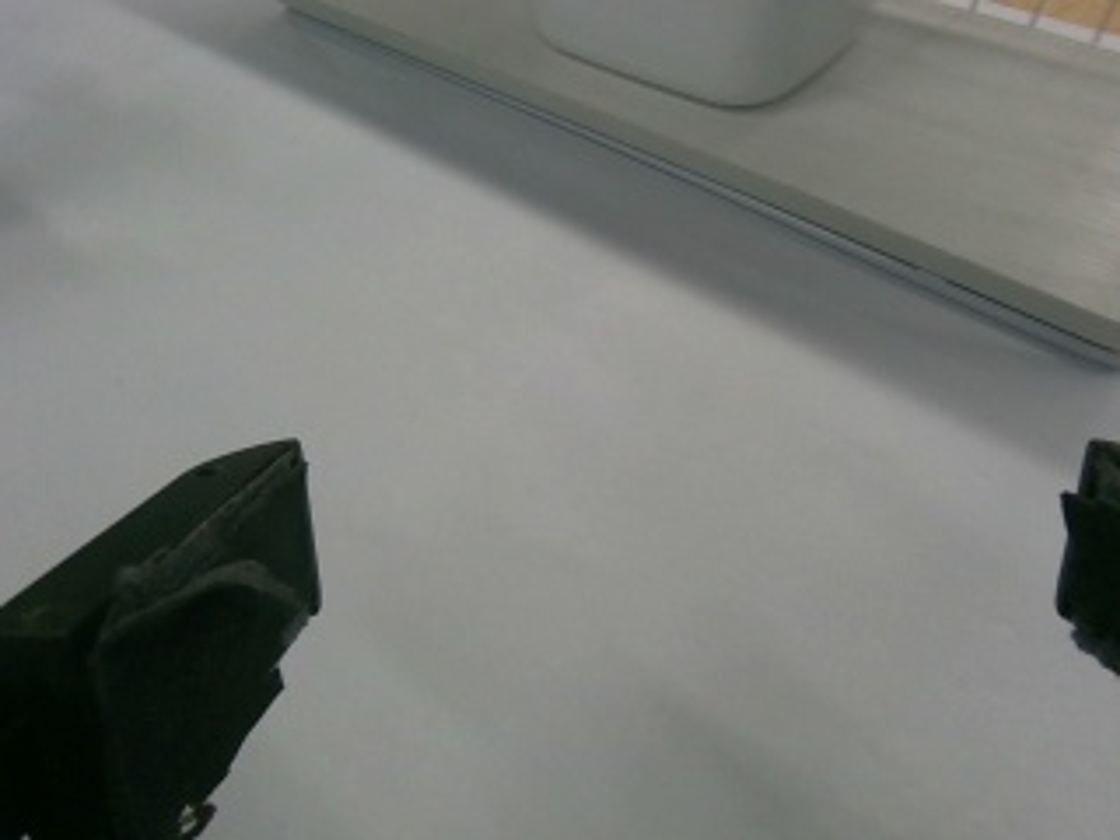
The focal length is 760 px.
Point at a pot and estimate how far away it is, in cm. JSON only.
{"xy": [701, 40], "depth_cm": 25.6}
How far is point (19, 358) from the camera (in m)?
0.233
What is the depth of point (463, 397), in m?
0.219
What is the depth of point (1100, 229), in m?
0.228
